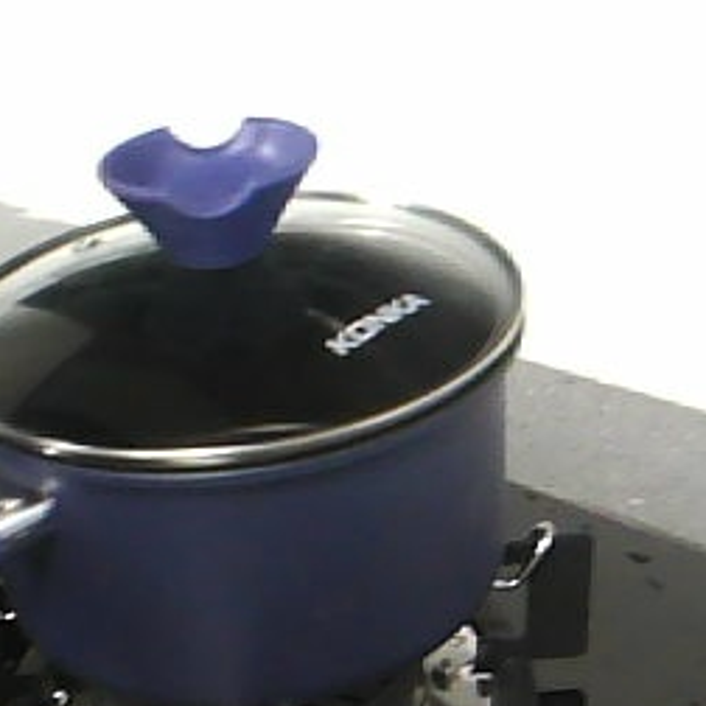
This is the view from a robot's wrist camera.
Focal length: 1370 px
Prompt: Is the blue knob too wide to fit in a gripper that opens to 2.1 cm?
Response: yes

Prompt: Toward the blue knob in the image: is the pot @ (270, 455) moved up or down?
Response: up

